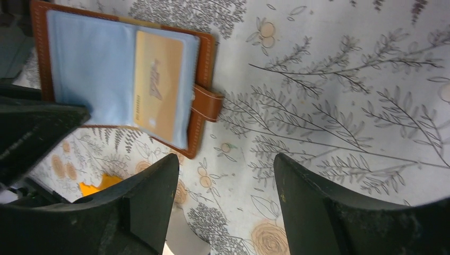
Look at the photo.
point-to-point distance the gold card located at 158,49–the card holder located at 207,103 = 6.0 centimeters.
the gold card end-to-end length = 8.4 centimeters.
